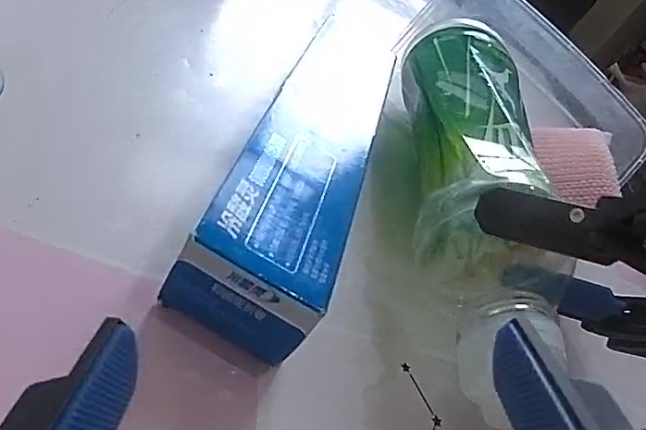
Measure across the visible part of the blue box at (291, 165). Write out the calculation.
Physical size ≈ 4.4 cm
Edge pixels: (249, 141), (356, 203)
Apparent size = √((356 - 249)² + (203 - 141)²) = 124 px
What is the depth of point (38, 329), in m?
0.14
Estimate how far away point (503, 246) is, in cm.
20.2
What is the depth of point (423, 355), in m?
0.22
